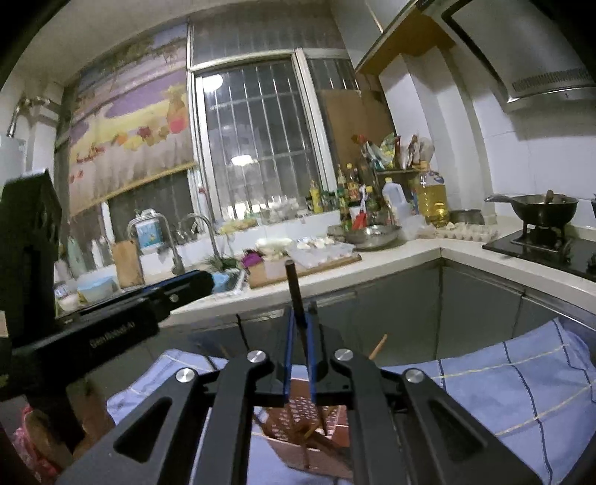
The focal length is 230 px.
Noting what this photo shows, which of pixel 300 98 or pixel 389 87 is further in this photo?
pixel 300 98

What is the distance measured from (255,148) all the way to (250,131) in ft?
0.396

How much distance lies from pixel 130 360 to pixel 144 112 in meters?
1.370

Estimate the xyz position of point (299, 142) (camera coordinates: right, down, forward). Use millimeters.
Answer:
(-1, -718, 1345)

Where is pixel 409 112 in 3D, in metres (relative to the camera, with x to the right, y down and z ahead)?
(0.607, -0.790, 0.990)

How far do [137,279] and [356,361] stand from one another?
135.4 cm

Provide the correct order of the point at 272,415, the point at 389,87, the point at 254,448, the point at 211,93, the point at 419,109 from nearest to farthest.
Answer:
the point at 272,415, the point at 254,448, the point at 419,109, the point at 389,87, the point at 211,93

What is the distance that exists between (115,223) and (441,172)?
74.59 inches

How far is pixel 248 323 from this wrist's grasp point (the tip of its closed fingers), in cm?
59.1

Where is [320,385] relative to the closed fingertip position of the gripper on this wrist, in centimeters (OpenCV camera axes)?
(0.6, 0.8, -6.0)

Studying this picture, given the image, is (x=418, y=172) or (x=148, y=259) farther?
(x=148, y=259)

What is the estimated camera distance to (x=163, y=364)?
0.497m

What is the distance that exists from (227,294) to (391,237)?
64.5 centimetres

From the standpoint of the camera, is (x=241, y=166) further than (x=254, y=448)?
Yes

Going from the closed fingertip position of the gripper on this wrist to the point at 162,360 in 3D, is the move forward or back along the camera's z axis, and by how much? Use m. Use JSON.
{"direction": "forward", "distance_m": 0.384}

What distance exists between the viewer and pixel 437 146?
92.6 centimetres

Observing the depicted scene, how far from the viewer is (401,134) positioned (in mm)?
1129

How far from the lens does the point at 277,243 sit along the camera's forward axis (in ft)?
3.484

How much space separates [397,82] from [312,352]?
1468mm

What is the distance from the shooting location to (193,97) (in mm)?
1036

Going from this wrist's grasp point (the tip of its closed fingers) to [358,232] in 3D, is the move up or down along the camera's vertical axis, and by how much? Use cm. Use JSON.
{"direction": "up", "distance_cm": 13.9}

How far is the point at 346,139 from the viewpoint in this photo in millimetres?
1214

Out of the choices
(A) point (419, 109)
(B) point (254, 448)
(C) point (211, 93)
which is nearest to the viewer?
(B) point (254, 448)

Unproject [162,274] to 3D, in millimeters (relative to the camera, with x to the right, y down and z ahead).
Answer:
(-740, 101, 1077)

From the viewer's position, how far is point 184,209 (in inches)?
45.64

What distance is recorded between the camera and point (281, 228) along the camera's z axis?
116.0 cm

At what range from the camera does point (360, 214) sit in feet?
3.724
